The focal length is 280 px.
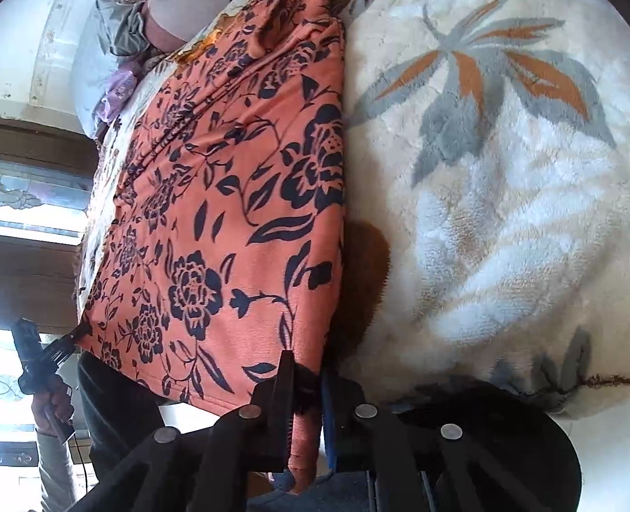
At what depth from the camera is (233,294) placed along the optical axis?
0.575 feet

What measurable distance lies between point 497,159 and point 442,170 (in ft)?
0.087

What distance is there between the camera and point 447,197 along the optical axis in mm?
107

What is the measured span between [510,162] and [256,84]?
8.62 inches

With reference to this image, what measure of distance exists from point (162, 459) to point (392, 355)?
10.2cm

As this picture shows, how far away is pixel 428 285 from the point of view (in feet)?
0.358

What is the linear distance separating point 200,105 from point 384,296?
29.3cm

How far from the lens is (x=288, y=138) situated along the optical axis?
0.556 ft

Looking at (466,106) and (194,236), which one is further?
(194,236)

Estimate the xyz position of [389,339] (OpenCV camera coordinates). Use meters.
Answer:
(0.034, 0.037, 0.119)

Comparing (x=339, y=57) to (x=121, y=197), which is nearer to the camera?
(x=339, y=57)

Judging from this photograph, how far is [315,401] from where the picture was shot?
100 mm

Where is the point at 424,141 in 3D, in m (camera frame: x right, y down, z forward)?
(0.052, -0.056, 0.118)

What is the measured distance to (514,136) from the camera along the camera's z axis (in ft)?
0.298

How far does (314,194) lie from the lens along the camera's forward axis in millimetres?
144

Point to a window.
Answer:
[7, 192]

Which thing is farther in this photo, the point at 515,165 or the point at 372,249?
the point at 372,249

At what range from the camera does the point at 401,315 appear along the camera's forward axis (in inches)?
4.58
